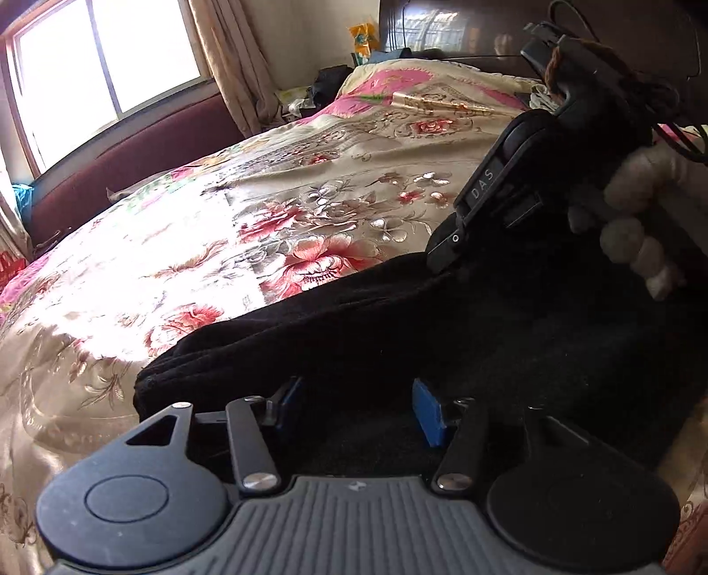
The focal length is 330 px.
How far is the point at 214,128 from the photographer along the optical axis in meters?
1.707

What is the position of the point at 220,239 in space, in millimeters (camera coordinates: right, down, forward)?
(-173, -85, 390)

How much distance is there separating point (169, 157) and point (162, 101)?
45.5 cm

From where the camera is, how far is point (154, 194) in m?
0.793

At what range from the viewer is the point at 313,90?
133.1 centimetres

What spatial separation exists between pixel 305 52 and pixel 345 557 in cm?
252.1

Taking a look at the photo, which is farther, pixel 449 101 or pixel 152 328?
pixel 449 101

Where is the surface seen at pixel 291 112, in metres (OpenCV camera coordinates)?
(-0.388, -1.173, 1.723)

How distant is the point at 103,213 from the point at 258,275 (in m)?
1.017

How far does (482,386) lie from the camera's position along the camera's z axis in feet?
0.490

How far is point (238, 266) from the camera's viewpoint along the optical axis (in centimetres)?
31.7

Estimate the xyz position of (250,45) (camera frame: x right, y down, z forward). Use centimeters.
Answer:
(-67.3, -166.7, 153.7)

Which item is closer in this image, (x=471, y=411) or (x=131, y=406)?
(x=471, y=411)

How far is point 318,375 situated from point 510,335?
10.6cm

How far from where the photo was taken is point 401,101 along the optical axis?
0.759 metres

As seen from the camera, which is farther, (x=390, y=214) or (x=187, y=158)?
(x=187, y=158)

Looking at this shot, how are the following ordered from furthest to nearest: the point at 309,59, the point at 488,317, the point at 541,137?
the point at 309,59 > the point at 488,317 > the point at 541,137

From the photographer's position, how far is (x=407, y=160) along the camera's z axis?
1.602 feet

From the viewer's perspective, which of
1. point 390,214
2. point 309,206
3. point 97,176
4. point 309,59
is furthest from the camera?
point 309,59

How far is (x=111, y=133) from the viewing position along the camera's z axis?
1.470 m

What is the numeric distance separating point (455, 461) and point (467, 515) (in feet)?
0.061

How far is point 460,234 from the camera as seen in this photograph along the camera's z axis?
198mm
